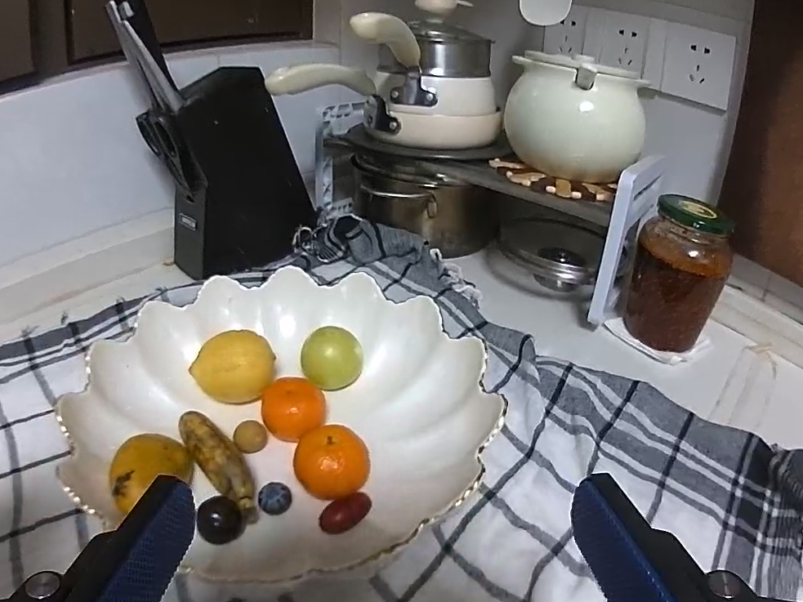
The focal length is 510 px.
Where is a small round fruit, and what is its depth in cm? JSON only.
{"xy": [332, 351], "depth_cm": 37.4}
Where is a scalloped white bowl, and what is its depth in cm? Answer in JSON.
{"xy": [417, 407], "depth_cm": 36.5}
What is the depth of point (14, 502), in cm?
28.0
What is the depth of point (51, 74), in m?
0.442
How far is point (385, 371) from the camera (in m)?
0.397
